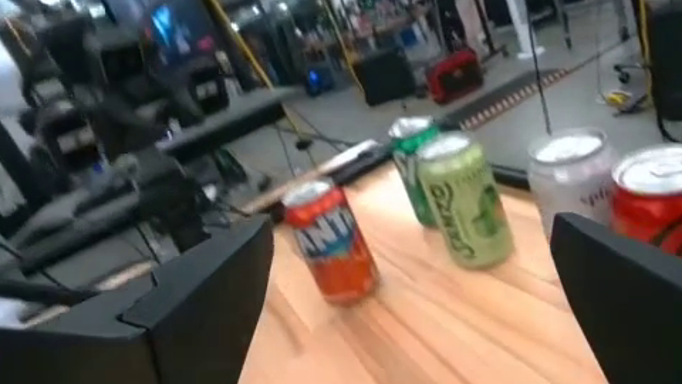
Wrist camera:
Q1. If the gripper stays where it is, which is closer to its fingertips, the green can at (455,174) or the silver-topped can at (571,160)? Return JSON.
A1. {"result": "silver-topped can"}

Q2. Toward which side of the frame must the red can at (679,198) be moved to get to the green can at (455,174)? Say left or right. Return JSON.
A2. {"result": "left"}

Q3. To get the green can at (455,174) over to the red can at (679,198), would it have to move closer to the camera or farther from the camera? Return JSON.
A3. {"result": "closer"}

